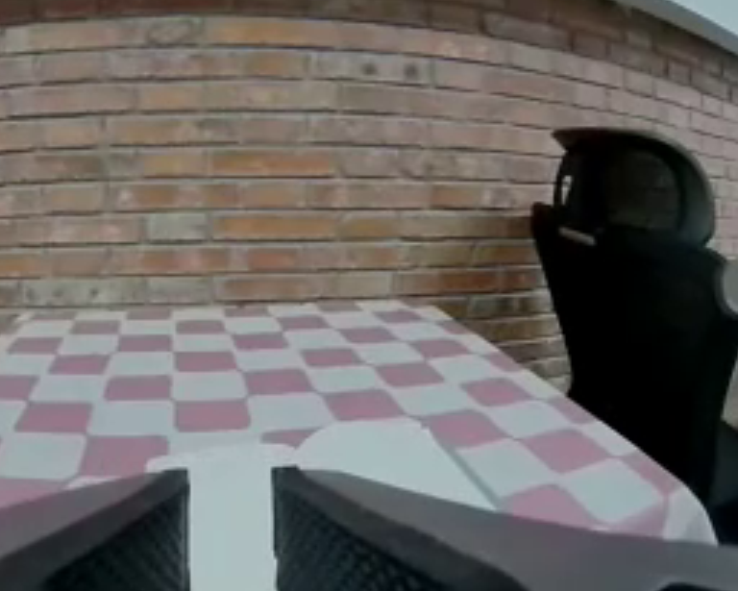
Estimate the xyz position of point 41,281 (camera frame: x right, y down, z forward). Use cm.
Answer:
(-58.2, -1.8, 63.8)

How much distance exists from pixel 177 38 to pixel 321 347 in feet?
1.87

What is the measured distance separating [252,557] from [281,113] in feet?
2.21

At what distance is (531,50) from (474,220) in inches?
15.22

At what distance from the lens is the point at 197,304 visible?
0.76 metres

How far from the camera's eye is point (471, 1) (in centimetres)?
79.2

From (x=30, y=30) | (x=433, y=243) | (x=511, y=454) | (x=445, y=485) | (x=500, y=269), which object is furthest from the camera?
(x=500, y=269)

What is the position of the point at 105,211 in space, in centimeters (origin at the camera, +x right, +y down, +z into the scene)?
(-45.1, -14.4, 65.1)

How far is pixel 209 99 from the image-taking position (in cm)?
66.4

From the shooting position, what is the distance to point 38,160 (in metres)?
0.58

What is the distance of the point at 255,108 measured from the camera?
0.70 meters

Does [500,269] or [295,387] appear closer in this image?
[295,387]

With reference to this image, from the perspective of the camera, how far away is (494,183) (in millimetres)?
921

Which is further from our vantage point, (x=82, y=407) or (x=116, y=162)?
(x=116, y=162)

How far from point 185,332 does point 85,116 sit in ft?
1.36

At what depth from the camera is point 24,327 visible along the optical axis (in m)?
0.58

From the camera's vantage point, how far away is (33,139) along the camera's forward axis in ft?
1.85

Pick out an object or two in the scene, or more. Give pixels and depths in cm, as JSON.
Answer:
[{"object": "notebook", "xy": [410, 459], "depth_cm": 42.2}, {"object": "brick wall", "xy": [180, 90], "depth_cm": 64.2}]
